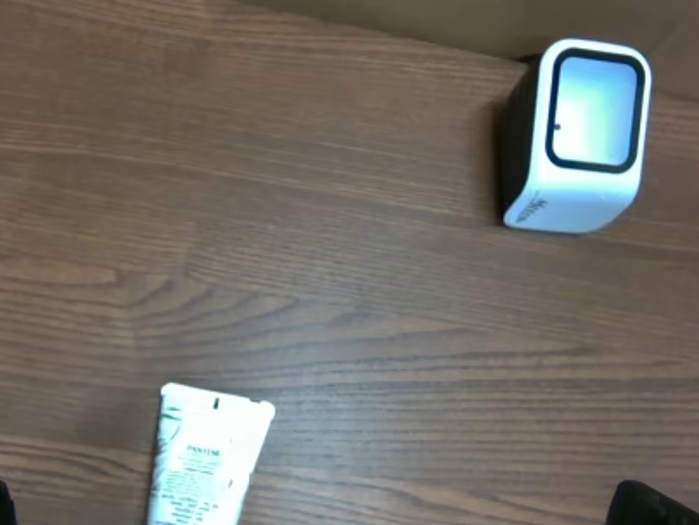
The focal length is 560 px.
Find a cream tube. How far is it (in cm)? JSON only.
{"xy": [213, 427], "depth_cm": 36.9}
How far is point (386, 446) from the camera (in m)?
0.401
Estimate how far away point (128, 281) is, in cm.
40.4
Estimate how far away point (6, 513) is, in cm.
9.3
